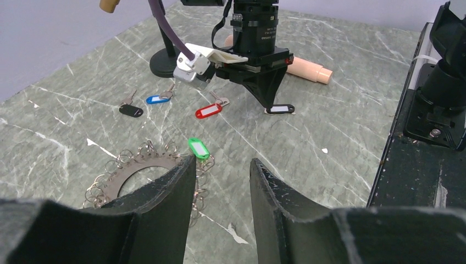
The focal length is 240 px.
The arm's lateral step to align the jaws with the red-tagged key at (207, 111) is 1.6 inches left.
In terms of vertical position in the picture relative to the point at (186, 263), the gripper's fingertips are further up.
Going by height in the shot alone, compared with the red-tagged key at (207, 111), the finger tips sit lower.
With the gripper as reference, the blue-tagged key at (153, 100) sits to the left.
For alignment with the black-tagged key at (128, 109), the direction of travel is left.
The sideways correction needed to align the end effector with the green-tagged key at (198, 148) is 1.9 inches left.
